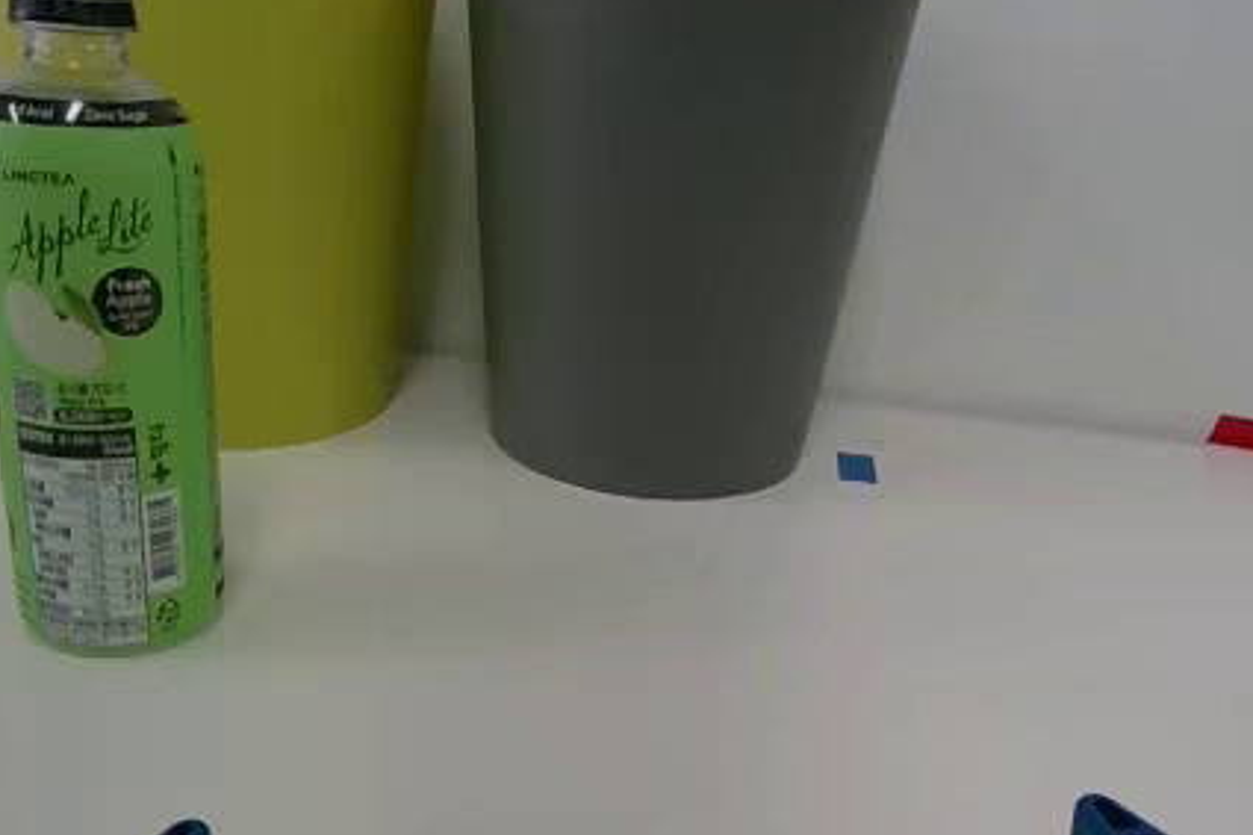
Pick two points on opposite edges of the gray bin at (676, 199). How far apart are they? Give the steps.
True size ≈ 16.6 cm
Opposite edges: (480, 199), (856, 238)
Size in the image = √((856 - 480)² + (238 - 199)²) = 378 px
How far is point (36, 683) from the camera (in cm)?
35.1
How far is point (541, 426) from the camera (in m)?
0.528
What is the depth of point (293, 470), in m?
0.511
